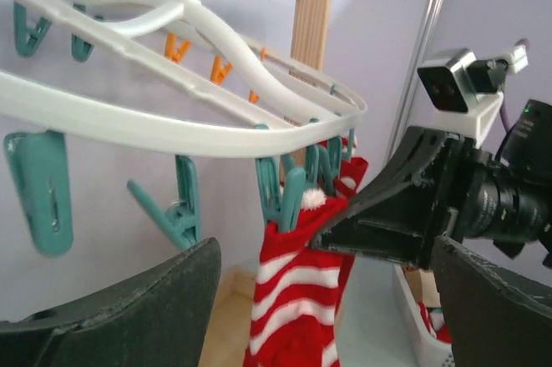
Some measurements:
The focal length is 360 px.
- If a detector's box slid from the teal clip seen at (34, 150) onto the teal clothespin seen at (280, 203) by mistake, did it slide right or left?
a) right
b) left
- a) right
- If you pan a magnifier upward starting at the photo's bottom edge, which of the red-and-white striped fabric sock seen at (292, 364) or the teal clip does it pass over first?
a) the red-and-white striped fabric sock
b) the teal clip
- a) the red-and-white striped fabric sock
- Would 'it's to the left of the teal clip' be a correct hint for locating the teal clothespin in this photo?
a) yes
b) no
- b) no
- If this photo were flipped upside down, would the teal clip appear above the red-and-white striped fabric sock seen at (292, 364)?
a) yes
b) no
- b) no
- When rendering a z-buffer whose values increase with distance from the camera, which has the larger value, the teal clothespin or the teal clip?
a) the teal clip
b) the teal clothespin
- b) the teal clothespin
